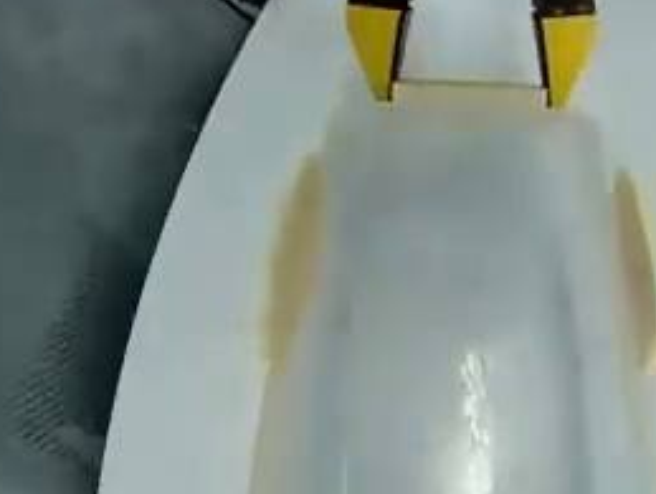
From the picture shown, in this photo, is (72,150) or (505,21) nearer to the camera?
(72,150)

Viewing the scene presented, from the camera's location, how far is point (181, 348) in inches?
9.59

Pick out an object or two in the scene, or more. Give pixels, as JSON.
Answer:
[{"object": "container", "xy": [462, 330]}]

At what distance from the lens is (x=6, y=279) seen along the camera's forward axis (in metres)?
0.234

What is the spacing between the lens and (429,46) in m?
0.369

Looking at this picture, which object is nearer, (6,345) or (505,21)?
(6,345)

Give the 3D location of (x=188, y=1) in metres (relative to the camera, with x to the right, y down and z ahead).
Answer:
(-0.127, -0.209, 0.411)

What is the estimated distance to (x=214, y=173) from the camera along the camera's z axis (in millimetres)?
313

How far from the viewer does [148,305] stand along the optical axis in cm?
26.2

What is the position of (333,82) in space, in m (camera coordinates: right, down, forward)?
(0.000, -0.112, 0.354)

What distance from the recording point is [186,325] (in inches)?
9.88

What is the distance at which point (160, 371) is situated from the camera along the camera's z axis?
238 mm

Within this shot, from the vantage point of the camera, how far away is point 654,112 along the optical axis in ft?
0.996

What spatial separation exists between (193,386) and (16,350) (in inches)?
3.68

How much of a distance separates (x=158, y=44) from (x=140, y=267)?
0.578 ft

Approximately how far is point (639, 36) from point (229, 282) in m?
0.374

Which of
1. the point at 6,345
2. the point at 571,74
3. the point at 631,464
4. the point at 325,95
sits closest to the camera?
the point at 631,464
